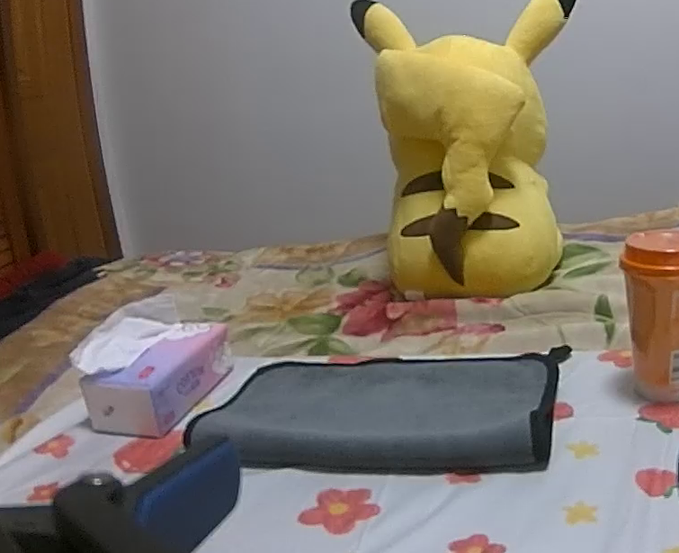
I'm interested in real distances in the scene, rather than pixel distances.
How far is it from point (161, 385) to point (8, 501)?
0.596 feet

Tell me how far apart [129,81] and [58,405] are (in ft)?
5.265

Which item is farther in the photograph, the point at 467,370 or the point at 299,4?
the point at 299,4

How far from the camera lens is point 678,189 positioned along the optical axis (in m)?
1.686

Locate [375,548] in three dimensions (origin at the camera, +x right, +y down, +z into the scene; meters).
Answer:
(0.018, 0.174, 0.402)

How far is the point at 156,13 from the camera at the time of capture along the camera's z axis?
6.499ft

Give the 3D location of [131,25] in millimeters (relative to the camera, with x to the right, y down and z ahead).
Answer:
(-712, -811, 2019)

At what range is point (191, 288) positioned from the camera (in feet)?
3.590

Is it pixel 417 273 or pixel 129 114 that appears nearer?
pixel 417 273

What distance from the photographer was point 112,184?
220.9cm

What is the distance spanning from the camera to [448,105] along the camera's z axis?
31.55 inches

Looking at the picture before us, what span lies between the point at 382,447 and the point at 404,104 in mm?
488

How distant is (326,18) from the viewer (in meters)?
1.836

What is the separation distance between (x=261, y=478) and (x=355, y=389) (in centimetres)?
14.1

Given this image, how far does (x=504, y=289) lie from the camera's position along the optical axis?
0.853 m

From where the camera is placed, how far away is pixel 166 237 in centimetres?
221.1

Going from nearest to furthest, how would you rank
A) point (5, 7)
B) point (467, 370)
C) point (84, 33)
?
point (467, 370)
point (5, 7)
point (84, 33)

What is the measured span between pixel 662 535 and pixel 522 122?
63.6 cm

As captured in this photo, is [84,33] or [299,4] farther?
[84,33]

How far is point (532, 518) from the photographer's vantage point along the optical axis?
399 millimetres

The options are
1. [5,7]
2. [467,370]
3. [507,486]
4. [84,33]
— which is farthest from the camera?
[84,33]

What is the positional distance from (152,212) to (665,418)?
196.8cm

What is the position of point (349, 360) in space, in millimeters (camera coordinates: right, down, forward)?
(9, 86, 681)
